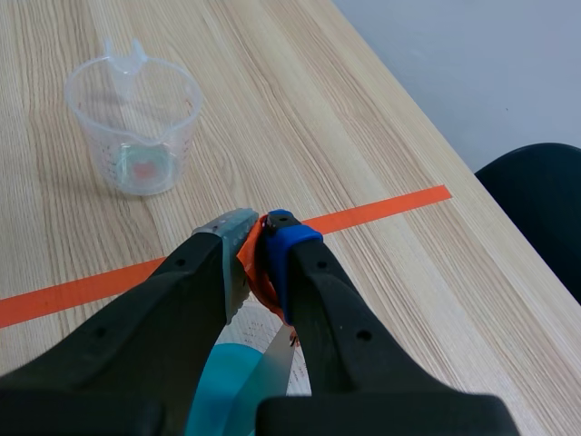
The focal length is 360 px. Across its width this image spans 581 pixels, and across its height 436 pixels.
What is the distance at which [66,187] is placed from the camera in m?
0.297

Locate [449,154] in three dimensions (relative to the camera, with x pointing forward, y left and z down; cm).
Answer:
(47.7, -20.7, -8.2)

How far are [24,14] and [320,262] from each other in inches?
19.66

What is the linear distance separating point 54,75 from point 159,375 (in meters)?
0.404

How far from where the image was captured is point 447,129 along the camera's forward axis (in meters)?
1.005

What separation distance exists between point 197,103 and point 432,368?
29.2 centimetres

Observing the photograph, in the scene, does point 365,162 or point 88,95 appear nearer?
point 88,95

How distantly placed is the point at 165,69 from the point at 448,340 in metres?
0.341

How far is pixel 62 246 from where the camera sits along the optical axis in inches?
10.64

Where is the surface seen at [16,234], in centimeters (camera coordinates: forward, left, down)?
(26.6, 21.2, 1.4)

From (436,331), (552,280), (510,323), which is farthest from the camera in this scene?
(552,280)

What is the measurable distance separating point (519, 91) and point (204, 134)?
86.0 cm

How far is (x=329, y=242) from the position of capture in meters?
0.342

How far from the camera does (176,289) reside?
7.8cm

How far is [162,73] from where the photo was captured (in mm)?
293

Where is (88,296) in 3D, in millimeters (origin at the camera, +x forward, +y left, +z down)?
(256, 151, 59)

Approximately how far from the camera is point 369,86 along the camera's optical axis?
0.512m

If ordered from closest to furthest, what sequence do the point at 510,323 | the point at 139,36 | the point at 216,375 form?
1. the point at 216,375
2. the point at 510,323
3. the point at 139,36

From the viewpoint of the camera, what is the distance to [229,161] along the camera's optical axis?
36.3 centimetres

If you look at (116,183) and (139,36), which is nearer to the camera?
(116,183)

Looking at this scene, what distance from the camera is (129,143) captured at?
0.239m

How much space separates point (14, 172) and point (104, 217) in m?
0.085

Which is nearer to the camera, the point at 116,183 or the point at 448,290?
the point at 116,183
